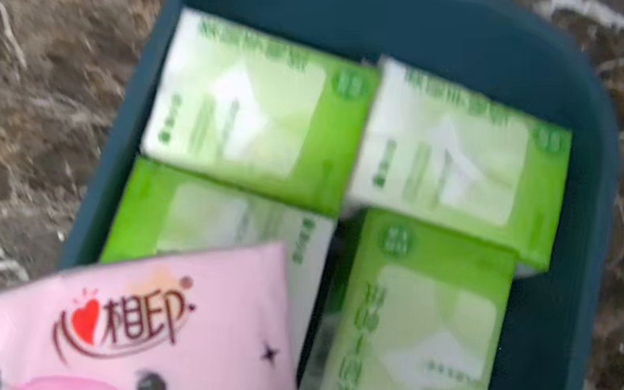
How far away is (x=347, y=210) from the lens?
199 millimetres

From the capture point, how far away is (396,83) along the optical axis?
21.0cm

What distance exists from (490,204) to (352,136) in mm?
51

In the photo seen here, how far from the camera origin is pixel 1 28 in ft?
0.804

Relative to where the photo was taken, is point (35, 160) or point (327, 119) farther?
point (35, 160)

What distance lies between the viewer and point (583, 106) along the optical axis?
227 millimetres

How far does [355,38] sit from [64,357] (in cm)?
20.2

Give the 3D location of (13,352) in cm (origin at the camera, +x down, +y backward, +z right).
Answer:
(2.0, -6.4, -4.0)

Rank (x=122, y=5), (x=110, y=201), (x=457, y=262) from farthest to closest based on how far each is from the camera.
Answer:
(x=122, y=5) > (x=457, y=262) > (x=110, y=201)

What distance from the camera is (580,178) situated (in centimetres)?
22.0

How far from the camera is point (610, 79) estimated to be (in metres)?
0.321

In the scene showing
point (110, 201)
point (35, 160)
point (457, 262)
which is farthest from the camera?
point (35, 160)

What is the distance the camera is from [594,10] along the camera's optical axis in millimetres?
334

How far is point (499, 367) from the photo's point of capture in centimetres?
21.4

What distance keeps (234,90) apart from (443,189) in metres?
0.077

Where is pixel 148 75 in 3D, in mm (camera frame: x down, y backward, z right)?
(-38, -185, -58)

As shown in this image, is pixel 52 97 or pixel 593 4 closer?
pixel 52 97

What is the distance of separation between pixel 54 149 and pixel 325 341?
0.486 ft

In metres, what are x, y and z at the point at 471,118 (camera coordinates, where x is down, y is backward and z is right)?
(-0.022, -0.213, 0.052)

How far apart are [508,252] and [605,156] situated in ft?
0.150

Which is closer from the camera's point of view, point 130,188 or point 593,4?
point 130,188

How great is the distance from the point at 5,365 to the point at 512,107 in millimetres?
221

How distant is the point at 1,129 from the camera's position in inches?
8.99
